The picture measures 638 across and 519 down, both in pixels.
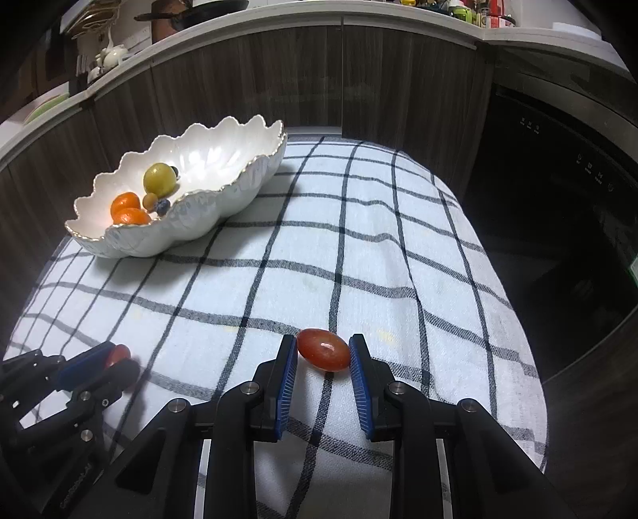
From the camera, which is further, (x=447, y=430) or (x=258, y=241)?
(x=258, y=241)

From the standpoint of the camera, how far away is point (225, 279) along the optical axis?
181mm

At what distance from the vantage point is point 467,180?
61.1 cm

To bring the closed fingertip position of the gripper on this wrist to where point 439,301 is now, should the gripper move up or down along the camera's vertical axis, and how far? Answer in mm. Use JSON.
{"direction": "up", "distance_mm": 19}

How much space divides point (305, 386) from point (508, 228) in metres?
0.707

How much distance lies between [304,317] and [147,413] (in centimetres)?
12.5

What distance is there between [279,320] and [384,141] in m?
0.647

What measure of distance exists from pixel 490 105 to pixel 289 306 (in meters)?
0.695

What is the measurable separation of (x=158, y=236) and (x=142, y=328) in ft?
0.240

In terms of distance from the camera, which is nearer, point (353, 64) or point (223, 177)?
point (223, 177)

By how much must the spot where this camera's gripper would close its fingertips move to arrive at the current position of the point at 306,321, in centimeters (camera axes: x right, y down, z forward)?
(-1.1, -0.8, 2.4)

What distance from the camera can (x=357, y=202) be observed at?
239 mm

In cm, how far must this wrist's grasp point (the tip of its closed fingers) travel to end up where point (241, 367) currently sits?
5.3

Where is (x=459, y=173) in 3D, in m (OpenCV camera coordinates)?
(0.426, -0.313, 0.628)

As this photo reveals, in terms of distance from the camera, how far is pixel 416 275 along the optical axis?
6.63 inches

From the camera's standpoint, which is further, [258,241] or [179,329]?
[258,241]

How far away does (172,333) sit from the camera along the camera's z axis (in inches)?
5.87

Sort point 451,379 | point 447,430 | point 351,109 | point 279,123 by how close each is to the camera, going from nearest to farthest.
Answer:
point 447,430
point 451,379
point 279,123
point 351,109

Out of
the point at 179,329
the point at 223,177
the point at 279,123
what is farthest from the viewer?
the point at 223,177

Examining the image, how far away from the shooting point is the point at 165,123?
57.8 centimetres

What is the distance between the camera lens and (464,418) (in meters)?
0.055

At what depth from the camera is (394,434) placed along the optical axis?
0.060 m

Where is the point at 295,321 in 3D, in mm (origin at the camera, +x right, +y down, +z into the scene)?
(-17, 29, 154)

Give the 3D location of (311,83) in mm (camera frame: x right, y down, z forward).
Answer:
(-27, -504, 502)

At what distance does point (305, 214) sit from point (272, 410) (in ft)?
0.631

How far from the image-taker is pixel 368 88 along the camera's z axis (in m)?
0.498

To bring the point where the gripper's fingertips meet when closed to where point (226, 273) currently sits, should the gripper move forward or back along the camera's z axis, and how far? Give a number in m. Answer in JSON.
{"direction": "forward", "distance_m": 0.056}
